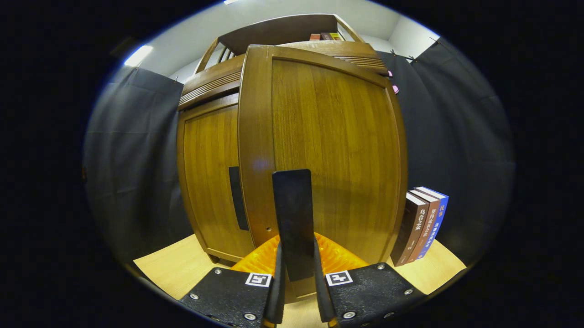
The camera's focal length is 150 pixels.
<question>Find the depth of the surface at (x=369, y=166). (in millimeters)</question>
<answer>I'd say 139 millimeters.</answer>
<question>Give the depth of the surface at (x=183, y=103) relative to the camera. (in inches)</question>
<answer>The surface at (x=183, y=103) sits about 6.6 inches away.</answer>
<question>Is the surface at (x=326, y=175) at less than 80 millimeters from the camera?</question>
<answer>no</answer>
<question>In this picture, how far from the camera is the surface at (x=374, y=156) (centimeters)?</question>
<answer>Its depth is about 13.9 centimeters.</answer>
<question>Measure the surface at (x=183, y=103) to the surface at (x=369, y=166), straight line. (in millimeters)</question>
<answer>roughly 288 millimeters</answer>
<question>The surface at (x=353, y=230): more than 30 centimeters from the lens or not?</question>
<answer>no</answer>
